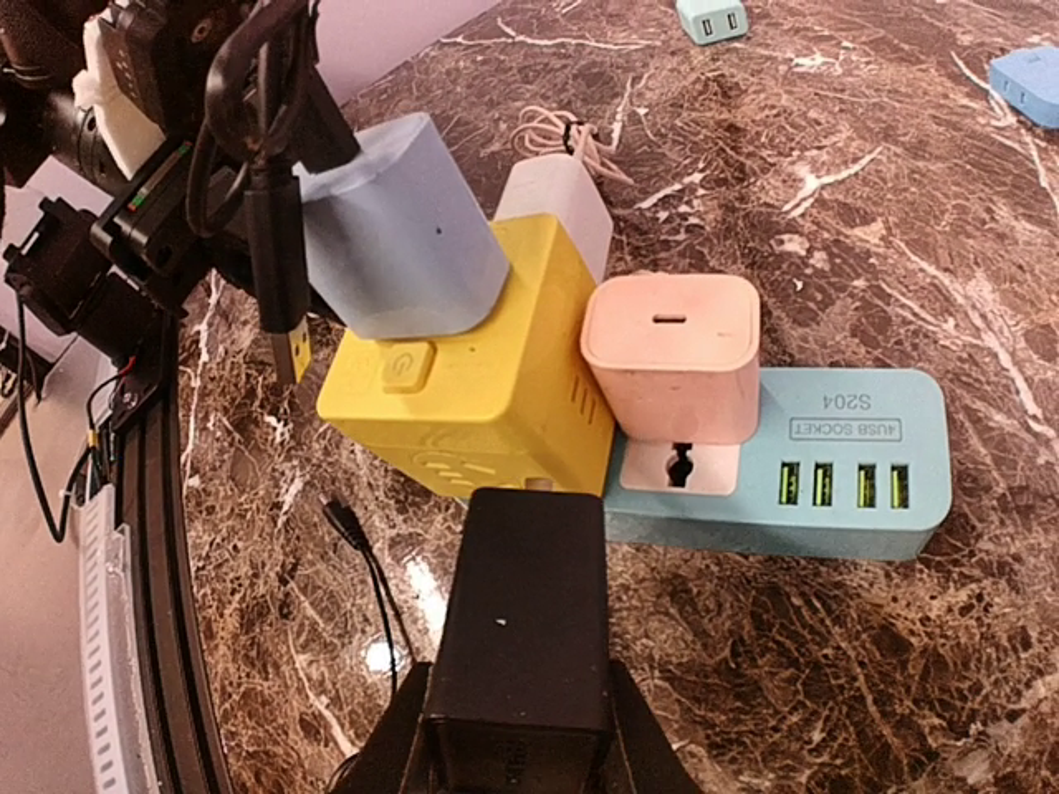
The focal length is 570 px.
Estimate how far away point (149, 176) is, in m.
0.14
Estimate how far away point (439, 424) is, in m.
0.12
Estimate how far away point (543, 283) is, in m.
0.13
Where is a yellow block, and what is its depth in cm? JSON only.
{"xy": [493, 406], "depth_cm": 11.6}
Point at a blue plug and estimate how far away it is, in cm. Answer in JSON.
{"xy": [733, 25], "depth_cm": 30.2}
